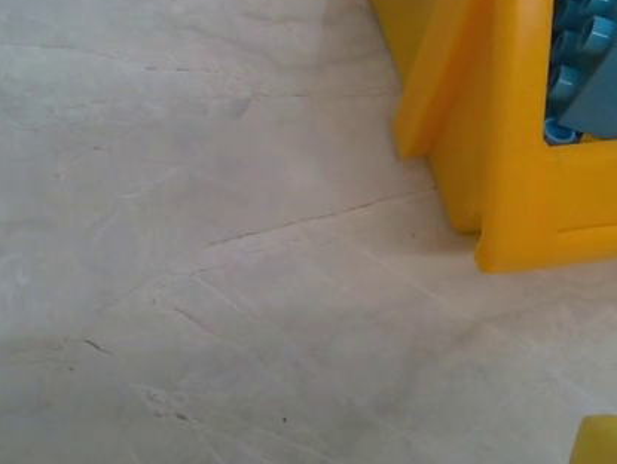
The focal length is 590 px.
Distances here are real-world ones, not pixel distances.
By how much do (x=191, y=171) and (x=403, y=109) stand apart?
6.6 centimetres

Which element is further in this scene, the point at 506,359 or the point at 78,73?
the point at 78,73

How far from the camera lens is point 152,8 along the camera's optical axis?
210 mm

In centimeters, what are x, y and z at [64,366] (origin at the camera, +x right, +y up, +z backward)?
(-5.7, -3.2, -13.4)

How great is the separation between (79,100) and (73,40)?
0.03m

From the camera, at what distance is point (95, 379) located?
13.4cm

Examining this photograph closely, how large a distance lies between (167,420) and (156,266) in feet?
0.13

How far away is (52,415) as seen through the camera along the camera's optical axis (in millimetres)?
128

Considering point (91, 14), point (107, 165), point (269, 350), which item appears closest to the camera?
point (269, 350)

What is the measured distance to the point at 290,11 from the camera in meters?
0.22

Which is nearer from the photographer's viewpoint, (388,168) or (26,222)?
(26,222)

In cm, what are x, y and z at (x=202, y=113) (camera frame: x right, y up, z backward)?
(-3.4, 3.8, -18.4)

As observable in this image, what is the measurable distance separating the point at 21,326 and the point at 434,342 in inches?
4.07

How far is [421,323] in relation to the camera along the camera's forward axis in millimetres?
155

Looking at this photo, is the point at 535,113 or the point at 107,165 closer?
the point at 535,113

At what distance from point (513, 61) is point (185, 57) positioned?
117mm

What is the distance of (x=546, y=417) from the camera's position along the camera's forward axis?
0.15m

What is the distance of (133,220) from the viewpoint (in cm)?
15.9

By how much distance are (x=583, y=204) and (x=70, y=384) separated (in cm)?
12.4

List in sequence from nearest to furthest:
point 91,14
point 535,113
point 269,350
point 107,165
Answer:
1. point 535,113
2. point 269,350
3. point 107,165
4. point 91,14

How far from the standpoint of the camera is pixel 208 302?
14.9 centimetres

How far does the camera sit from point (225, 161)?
175 mm

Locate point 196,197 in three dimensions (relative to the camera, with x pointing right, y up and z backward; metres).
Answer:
(-0.032, 0.010, -0.166)
